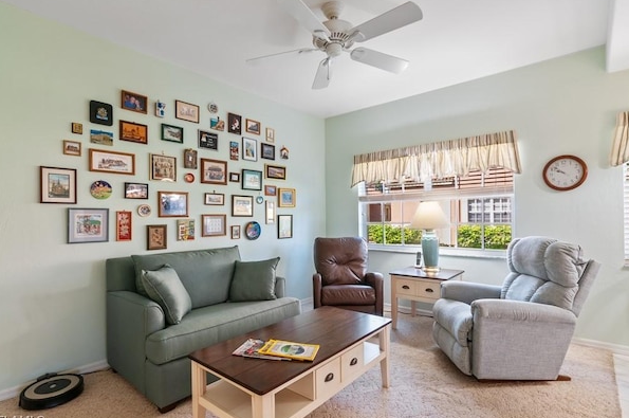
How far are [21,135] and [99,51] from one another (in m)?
0.91

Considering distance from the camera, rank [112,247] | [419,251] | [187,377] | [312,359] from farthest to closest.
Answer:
[419,251], [112,247], [187,377], [312,359]

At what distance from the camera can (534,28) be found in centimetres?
252

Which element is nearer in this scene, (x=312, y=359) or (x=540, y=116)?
(x=312, y=359)

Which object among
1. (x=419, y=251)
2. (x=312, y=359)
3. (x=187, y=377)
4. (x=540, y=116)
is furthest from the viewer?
(x=419, y=251)

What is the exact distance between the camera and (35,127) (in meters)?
2.29

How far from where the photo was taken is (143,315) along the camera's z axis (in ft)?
6.88

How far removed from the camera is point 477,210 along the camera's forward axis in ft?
11.9

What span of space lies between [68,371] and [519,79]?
4730mm

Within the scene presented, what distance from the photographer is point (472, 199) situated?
12.0 feet

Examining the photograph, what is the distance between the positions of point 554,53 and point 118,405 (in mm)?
4469

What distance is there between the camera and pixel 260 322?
8.44ft

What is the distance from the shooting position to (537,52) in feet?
9.59

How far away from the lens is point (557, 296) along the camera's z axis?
2231mm

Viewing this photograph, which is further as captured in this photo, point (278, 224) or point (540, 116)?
point (278, 224)

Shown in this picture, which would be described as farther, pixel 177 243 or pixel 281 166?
pixel 281 166

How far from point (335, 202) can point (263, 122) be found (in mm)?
1544

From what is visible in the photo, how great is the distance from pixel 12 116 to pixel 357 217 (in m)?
3.61

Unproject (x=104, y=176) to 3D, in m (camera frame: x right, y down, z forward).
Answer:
(-1.72, -0.27, 2.61)

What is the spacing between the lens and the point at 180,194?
310cm

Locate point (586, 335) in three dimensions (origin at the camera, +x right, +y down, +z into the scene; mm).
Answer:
(2452, 1145, 2926)

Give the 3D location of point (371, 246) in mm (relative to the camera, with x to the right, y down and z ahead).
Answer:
(780, 507, 4404)

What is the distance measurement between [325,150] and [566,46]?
2880 millimetres
